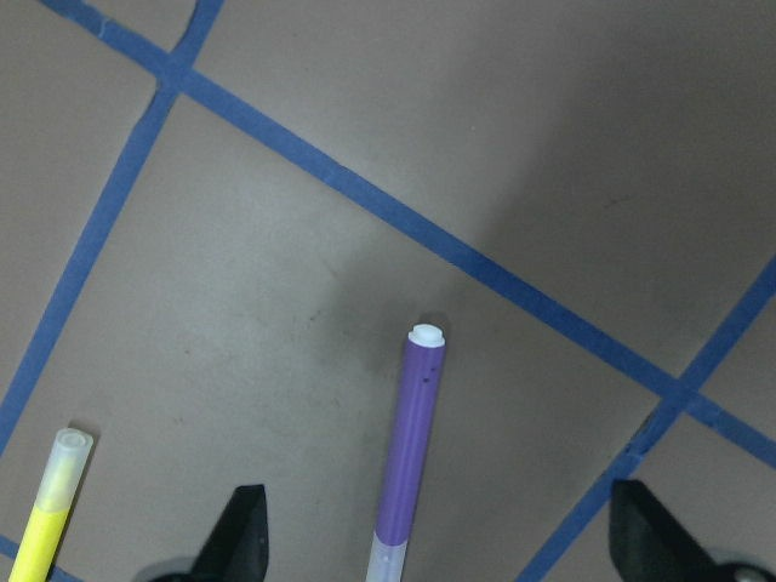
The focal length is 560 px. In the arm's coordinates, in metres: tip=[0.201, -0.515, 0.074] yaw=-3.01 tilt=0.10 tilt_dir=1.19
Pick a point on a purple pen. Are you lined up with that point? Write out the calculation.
Purple pen: pixel (424, 351)
Going straight down, the gripper lands at: (431, 400)
Offset right in the image ≈ -0.002 m
Offset up in the image ≈ 0.021 m
Image right, in the arm's axes = (cos(yaw), sin(yaw)) = (cos(-3.01), sin(-3.01)) = (-0.991, -0.131)
Image up, in the arm's axes = (-sin(yaw), cos(yaw)) = (0.131, -0.991)
Move = offset right × image right + offset up × image up = -0.002 × (-0.991, -0.131) + 0.021 × (0.131, -0.991) = (0.005, -0.021) m
New position = tip + move = (0.201, -0.515) + (0.005, -0.021) = (0.206, -0.536) m
Length of the move = √(0.005² + (-0.021)²) = 0.022 m
Lined up (within 0.02 m)? 0.022 ≥ 0.02, so no
